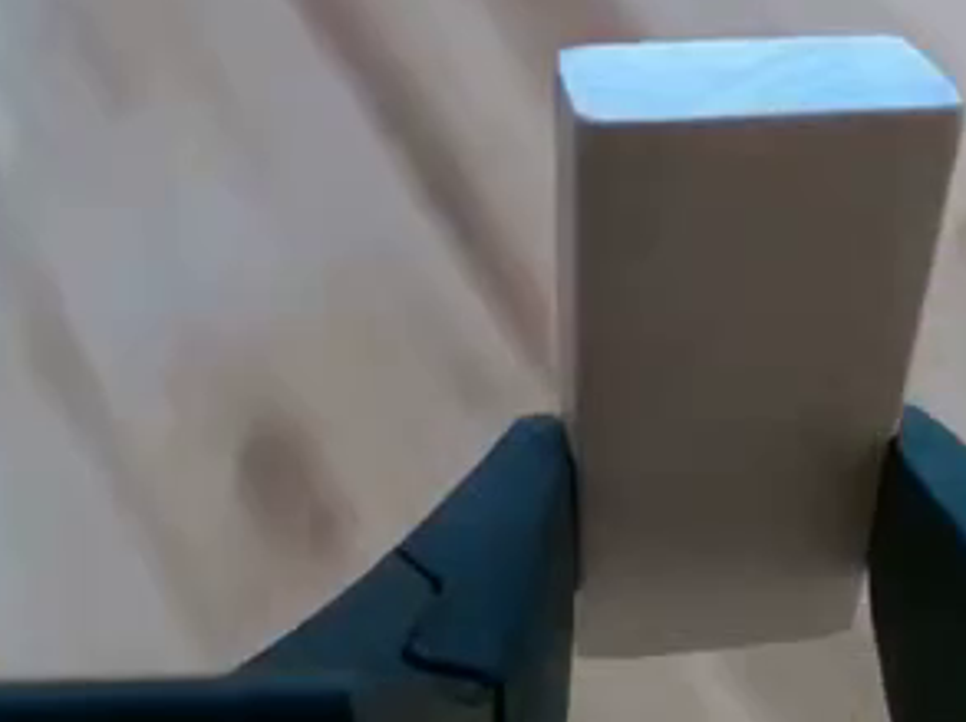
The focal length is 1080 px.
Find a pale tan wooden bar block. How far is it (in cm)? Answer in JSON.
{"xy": [753, 146], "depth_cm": 8.0}
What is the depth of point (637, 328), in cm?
8.7
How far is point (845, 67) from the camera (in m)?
0.084
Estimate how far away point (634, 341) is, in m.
0.088
